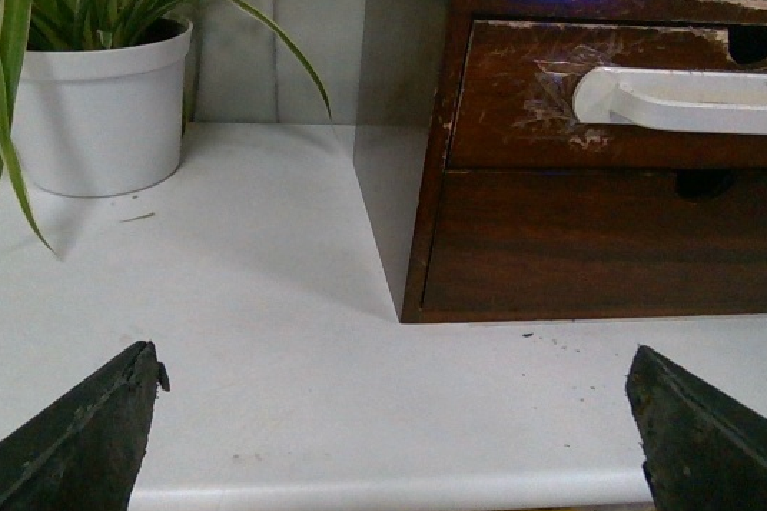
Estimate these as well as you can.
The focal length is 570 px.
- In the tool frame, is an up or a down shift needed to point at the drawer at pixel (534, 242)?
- Down.
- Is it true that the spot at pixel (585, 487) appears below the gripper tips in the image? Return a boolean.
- True.
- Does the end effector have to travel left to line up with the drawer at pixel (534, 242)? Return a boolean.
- false
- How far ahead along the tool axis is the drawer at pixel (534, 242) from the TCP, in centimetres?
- Approximately 22.8 centimetres.
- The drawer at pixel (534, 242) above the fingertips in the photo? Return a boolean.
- True.
